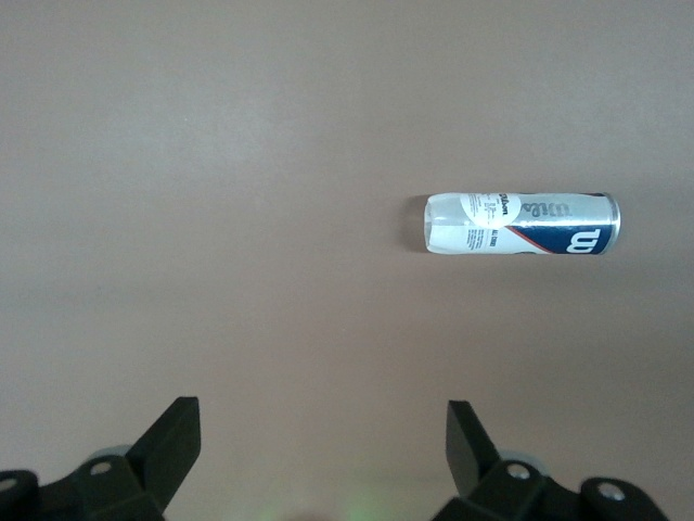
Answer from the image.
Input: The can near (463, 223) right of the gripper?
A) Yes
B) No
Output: A)
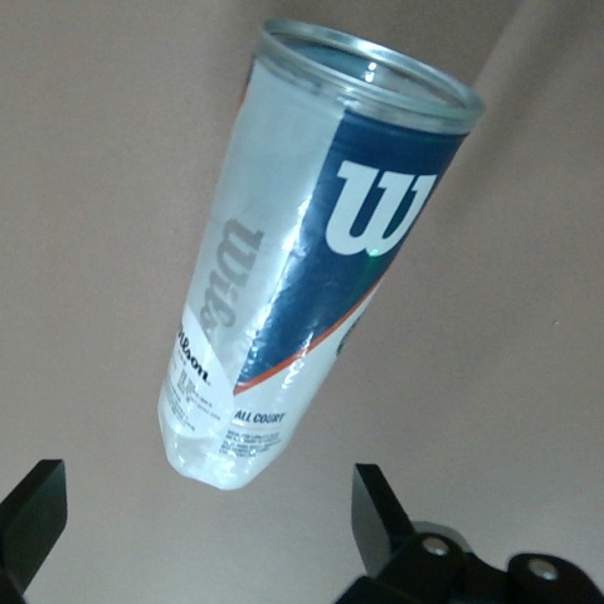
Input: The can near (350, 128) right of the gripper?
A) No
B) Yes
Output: B)
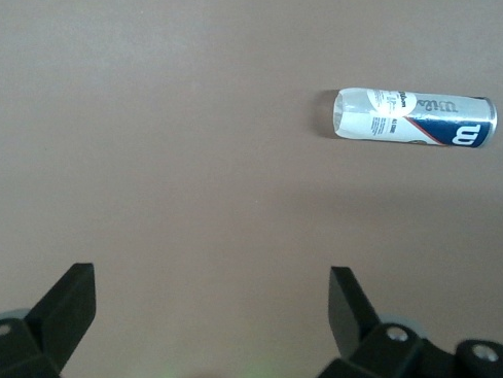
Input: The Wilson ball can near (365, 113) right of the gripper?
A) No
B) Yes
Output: B)
